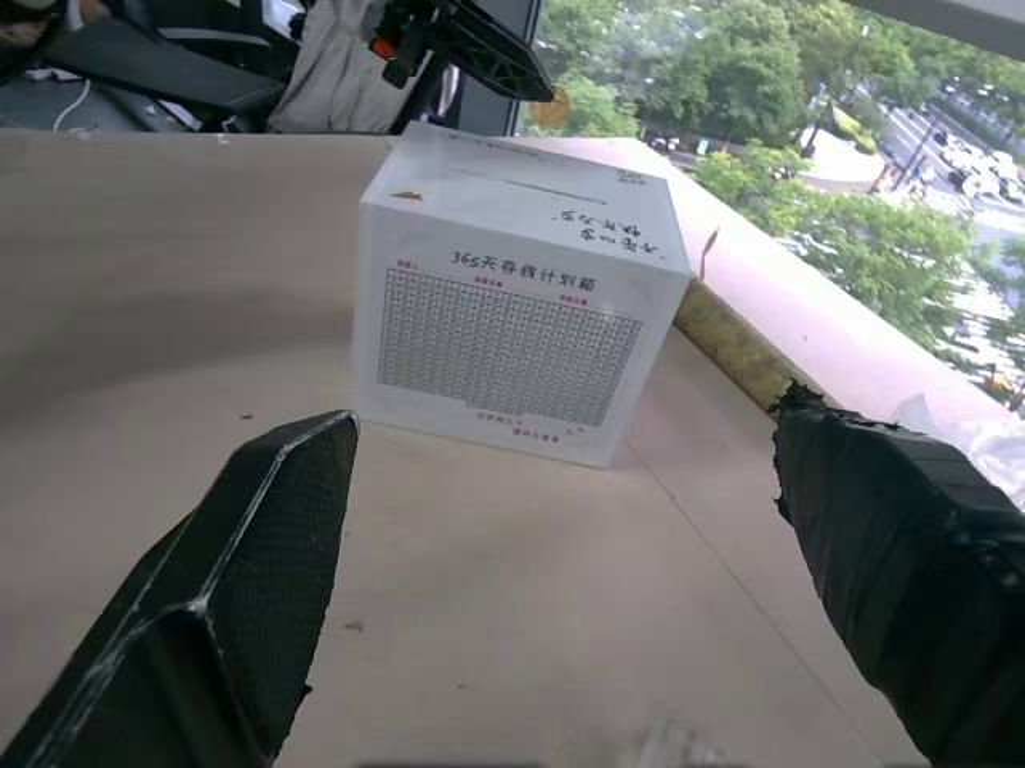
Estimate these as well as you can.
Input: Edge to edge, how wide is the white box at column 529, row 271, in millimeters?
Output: 151 millimeters
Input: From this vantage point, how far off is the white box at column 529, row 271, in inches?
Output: 11.8 inches
